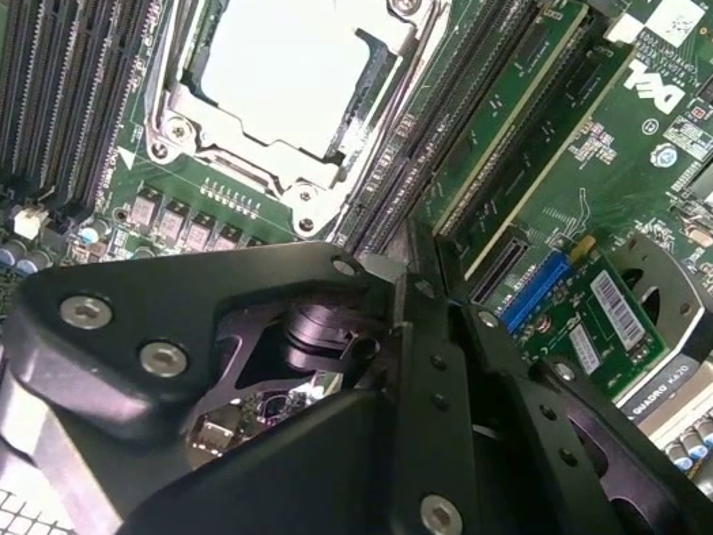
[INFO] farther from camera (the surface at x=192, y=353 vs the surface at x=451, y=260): surface at x=451, y=260
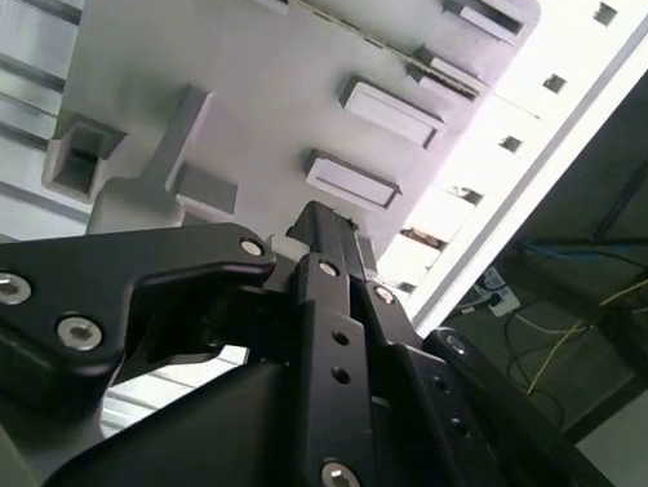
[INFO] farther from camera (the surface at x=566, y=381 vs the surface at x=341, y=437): surface at x=566, y=381
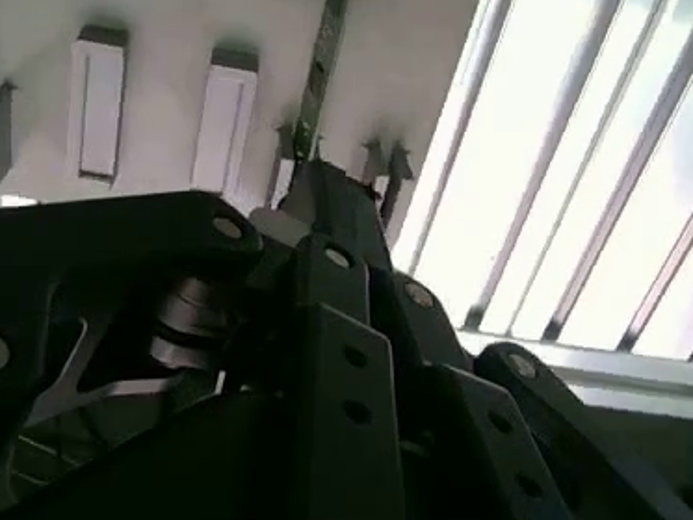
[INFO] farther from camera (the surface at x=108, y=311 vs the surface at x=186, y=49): surface at x=186, y=49
